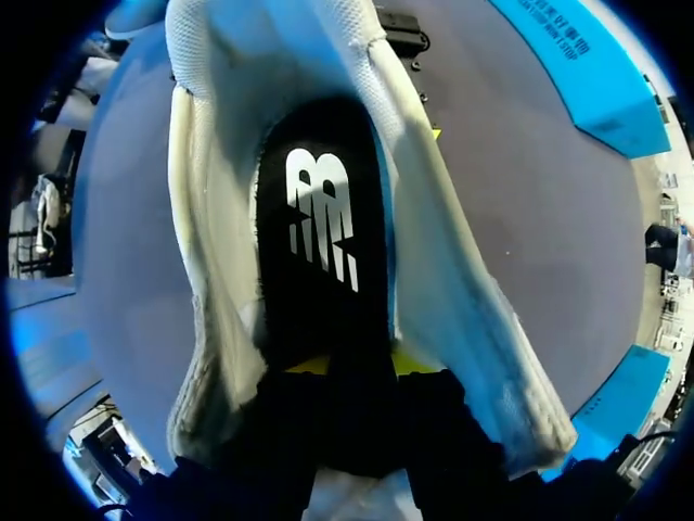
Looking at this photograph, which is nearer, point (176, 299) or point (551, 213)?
point (176, 299)

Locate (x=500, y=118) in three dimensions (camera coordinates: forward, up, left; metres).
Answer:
(0.131, 0.121, -0.113)

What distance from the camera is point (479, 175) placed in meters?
0.133

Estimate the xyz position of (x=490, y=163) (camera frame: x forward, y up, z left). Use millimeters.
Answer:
(133, 74, -92)

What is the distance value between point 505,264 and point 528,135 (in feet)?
0.399

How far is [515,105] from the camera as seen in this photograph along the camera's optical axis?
13.2 cm

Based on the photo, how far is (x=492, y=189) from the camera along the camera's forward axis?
0.441 ft

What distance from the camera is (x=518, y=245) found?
140mm

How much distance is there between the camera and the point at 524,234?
139mm

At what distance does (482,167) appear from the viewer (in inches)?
5.22

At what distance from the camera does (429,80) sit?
4.89 inches

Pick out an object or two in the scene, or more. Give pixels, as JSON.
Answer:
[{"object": "black insole", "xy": [320, 228]}]

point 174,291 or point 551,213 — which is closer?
point 174,291

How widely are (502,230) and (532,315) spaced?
0.078m

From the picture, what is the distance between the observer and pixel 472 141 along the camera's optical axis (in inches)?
5.14

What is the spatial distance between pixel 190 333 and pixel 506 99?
319mm

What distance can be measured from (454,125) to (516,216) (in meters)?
0.080
